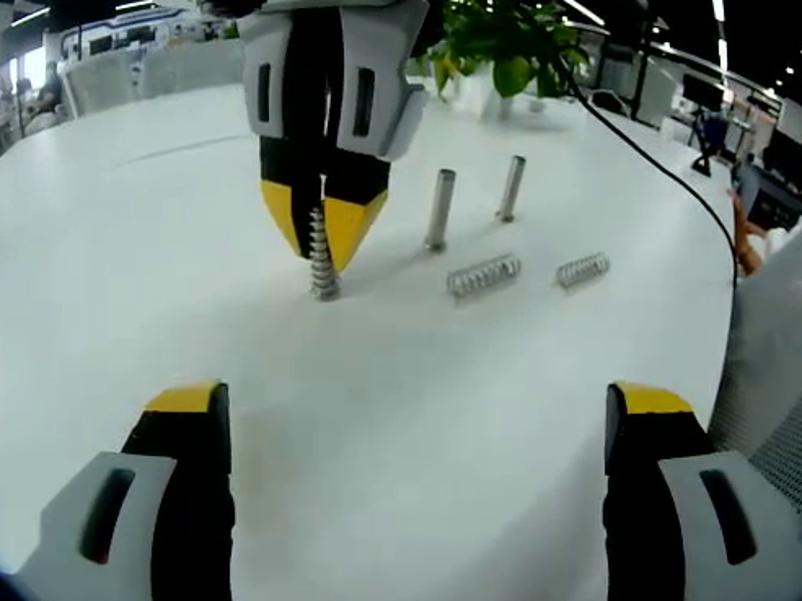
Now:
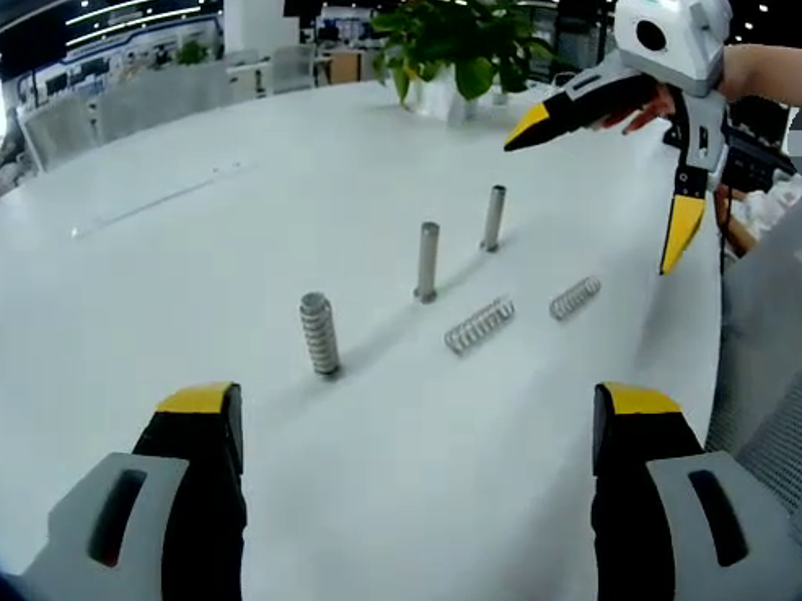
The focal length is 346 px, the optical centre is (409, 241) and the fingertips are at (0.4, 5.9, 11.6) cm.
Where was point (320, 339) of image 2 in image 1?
[324, 256]
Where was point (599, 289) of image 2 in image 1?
[608, 267]
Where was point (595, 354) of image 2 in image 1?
[599, 327]
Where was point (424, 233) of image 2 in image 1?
[440, 179]
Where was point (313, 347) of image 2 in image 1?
[317, 264]
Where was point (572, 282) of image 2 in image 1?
[583, 255]
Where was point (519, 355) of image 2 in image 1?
[520, 312]
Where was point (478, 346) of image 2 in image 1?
[480, 295]
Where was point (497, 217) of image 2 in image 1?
[515, 188]
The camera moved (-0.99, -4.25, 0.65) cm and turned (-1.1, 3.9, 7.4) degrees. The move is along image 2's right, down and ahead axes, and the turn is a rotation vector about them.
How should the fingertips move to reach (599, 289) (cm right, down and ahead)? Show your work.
Same point in image 1: (608, 267)
Lens distortion: too large to triangulate
Depth ≈ 25.4 cm
Right of the camera ≈ 15.7 cm
Down from the camera ≈ 4.0 cm
Offset = (right, down, depth) - fingertips = (15.7, 4.0, 25.4) - (0.4, 5.9, 11.6) = (15.3, -1.9, 13.8) cm
Would the fingertips close on that exact spot? no
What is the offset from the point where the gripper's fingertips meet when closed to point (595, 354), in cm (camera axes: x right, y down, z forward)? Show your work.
Same point in image 1: (599, 327)
Lens distortion: too large to triangulate
Depth ≈ 20.3 cm
Right of the camera ≈ 12.7 cm
Down from the camera ≈ 7.8 cm
Offset = (right, down, depth) - fingertips = (12.7, 7.8, 20.3) - (0.4, 5.9, 11.6) = (12.3, 1.9, 8.7) cm
Would the fingertips close on that exact spot? no
